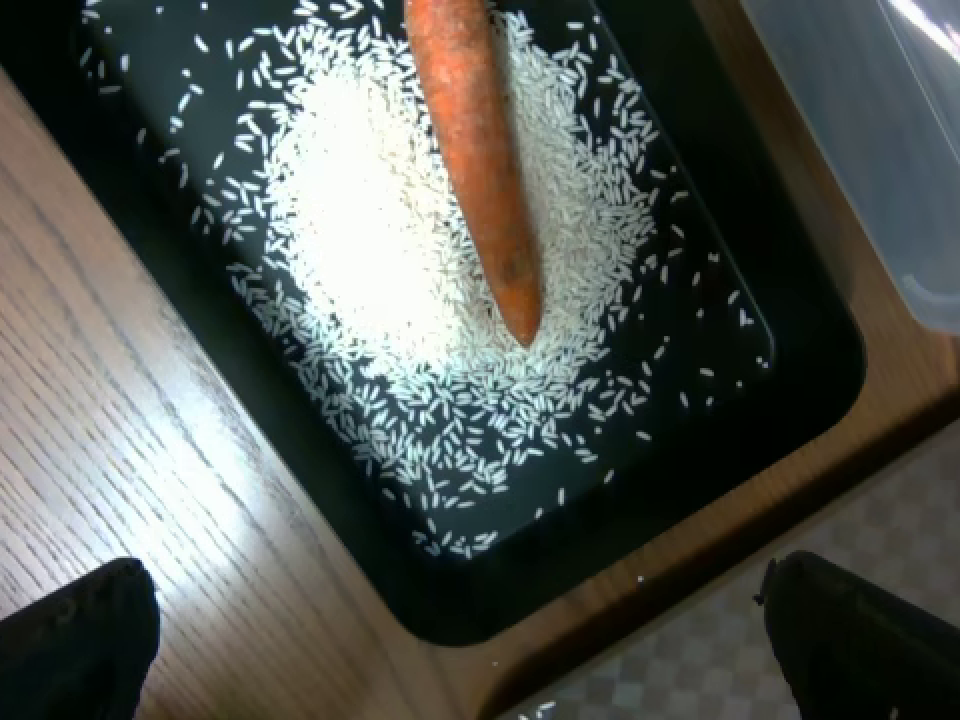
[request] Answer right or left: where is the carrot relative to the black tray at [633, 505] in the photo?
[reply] left
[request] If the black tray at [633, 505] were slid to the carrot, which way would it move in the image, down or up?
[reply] up
